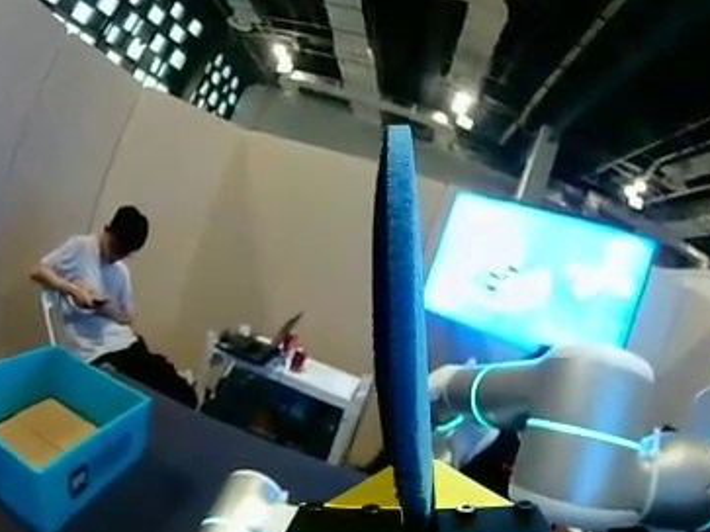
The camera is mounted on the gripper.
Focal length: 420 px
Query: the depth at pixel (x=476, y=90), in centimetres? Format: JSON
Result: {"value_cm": 539.9}
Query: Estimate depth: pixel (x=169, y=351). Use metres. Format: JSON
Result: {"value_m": 2.608}
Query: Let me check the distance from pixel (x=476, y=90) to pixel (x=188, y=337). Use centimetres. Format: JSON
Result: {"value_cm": 495.8}
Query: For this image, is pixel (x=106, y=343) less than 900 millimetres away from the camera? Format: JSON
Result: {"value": false}
